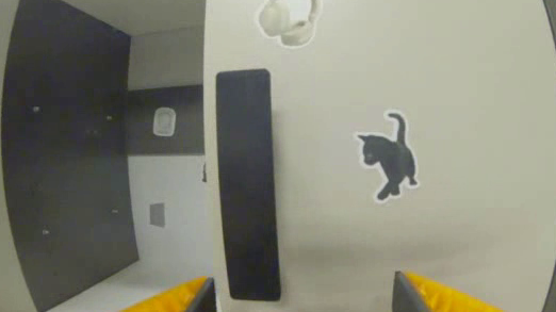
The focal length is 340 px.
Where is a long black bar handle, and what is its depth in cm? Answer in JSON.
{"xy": [243, 84], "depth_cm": 17.5}
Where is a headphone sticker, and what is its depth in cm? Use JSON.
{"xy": [285, 17], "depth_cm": 20.8}
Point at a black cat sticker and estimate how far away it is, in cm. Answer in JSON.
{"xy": [386, 153], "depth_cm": 20.1}
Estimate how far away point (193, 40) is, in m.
0.51
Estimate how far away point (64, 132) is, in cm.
34.3
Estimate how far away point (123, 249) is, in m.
0.45
